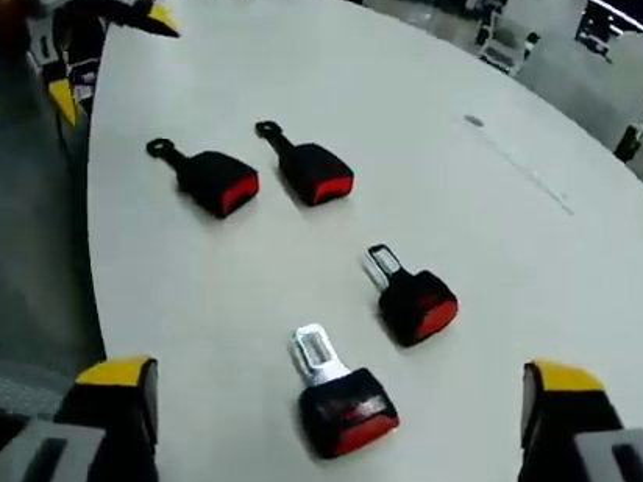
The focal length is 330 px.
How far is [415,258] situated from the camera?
33.2cm

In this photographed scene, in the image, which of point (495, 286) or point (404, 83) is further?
point (404, 83)

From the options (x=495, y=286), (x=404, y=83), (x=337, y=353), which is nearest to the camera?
(x=337, y=353)

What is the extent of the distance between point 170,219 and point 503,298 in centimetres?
35.2

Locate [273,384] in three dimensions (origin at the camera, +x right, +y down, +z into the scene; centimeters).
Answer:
(-3.2, 9.8, 21.0)

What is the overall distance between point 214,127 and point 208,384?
0.37 meters

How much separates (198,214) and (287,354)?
16.7cm

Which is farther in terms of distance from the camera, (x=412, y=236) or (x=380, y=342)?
(x=412, y=236)

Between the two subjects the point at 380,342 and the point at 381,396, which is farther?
the point at 380,342

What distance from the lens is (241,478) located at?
0.16m

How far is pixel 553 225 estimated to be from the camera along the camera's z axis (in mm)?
465

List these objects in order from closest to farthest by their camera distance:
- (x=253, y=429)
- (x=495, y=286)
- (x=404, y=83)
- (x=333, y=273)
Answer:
(x=253, y=429)
(x=333, y=273)
(x=495, y=286)
(x=404, y=83)

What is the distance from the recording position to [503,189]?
1.661 ft

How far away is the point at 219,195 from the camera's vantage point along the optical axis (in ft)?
0.99

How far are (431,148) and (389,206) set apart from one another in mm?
228

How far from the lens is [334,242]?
1.063ft

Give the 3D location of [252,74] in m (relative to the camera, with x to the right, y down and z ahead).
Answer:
(-0.156, -0.372, 0.662)

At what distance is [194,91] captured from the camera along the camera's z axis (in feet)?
1.77

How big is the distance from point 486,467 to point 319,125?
0.51 m

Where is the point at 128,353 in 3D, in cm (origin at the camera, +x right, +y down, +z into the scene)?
(-13.5, 8.1, 19.6)

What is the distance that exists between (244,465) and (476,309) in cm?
24.8

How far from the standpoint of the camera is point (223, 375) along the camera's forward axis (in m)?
0.21

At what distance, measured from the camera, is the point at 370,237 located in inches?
13.39
